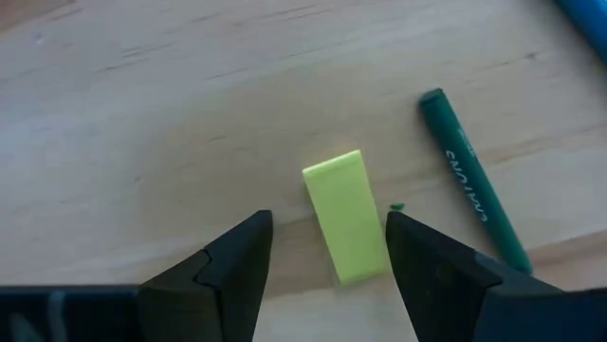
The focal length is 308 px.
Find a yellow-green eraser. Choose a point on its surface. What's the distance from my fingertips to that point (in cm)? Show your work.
Where the fingertips would meet: at (334, 227), depth ≈ 11.0 cm
Yellow-green eraser: at (348, 217), depth ≈ 10.1 cm
Ahead = object depth − fingertip depth = 10.1 − 11.0 = -0.9 cm
Right of the fingertips ≈ 0.4 cm
Down from the fingertips ≈ -0.5 cm
Total distance = √(ahead² + right² + down²) = √((-0.9)² + 0.4² + (-0.5)²) = 1.1 cm
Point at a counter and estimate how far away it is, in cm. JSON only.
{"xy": [143, 114], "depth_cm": 9.1}
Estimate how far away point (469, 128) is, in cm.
9.7
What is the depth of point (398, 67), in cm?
9.1
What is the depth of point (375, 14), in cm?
8.6
